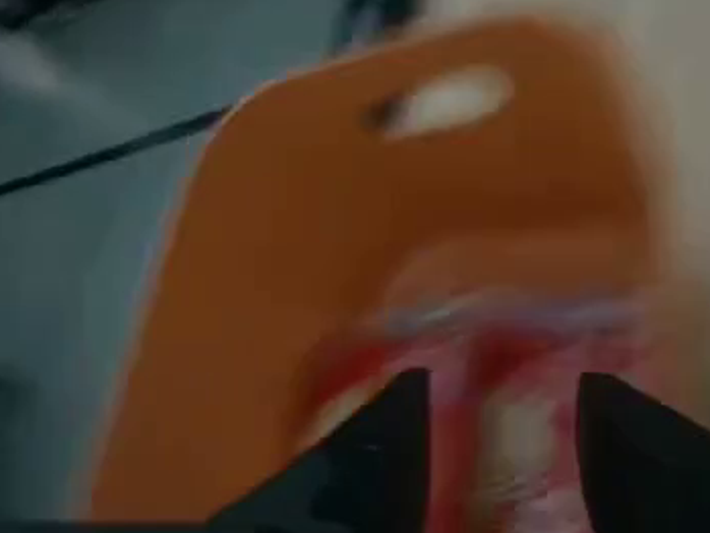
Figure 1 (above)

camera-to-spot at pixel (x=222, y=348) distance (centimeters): 28.4
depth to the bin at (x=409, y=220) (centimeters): 29.0
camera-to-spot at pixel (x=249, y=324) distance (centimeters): 29.2
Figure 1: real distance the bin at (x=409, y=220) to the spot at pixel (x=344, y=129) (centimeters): 5.5
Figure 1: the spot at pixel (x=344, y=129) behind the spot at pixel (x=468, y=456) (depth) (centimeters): 6.0
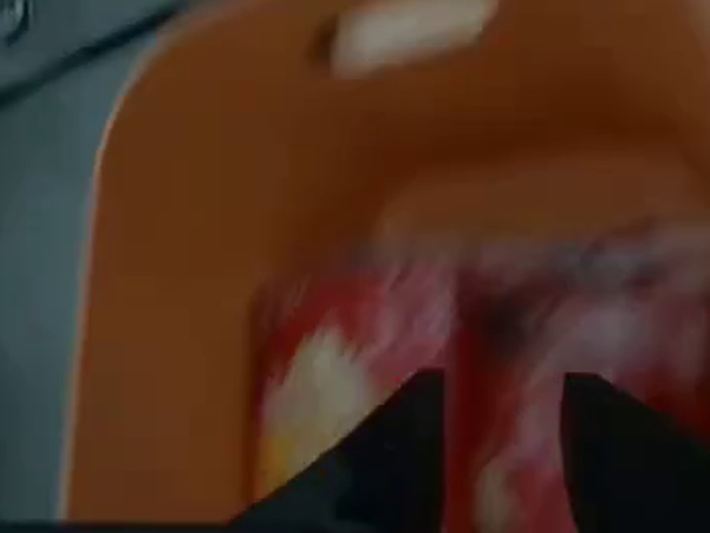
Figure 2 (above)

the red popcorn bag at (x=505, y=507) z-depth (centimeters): 16.3
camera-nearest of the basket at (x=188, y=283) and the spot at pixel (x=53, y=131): basket at (x=188, y=283)
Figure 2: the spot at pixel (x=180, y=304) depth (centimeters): 23.8
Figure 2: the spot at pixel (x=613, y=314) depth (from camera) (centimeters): 16.3
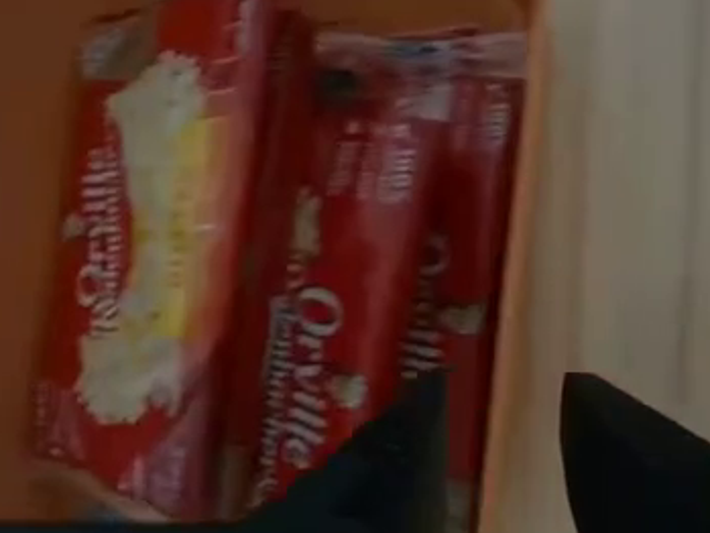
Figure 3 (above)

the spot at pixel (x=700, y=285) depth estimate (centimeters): 23.1
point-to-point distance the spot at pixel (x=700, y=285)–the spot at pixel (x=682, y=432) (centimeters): 17.9
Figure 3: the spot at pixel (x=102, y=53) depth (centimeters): 24.1
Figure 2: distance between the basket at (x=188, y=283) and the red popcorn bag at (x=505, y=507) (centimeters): 13.5
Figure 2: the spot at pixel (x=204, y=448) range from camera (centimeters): 23.7
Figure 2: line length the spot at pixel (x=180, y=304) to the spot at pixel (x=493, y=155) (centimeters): 12.0
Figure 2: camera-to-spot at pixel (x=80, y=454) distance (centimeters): 21.4
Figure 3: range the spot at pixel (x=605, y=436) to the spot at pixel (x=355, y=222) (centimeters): 12.1
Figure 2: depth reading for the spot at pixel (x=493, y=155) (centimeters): 22.8
